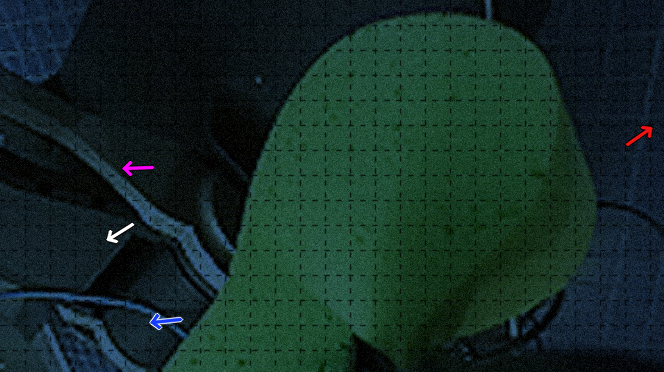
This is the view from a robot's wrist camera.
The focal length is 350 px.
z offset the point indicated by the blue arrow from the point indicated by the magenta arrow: 1.5 inches
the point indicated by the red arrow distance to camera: 18.2 inches
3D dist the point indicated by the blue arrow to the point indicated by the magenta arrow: 4.9 inches
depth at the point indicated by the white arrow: 9.4 inches
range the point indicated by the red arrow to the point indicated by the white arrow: 25.3 inches
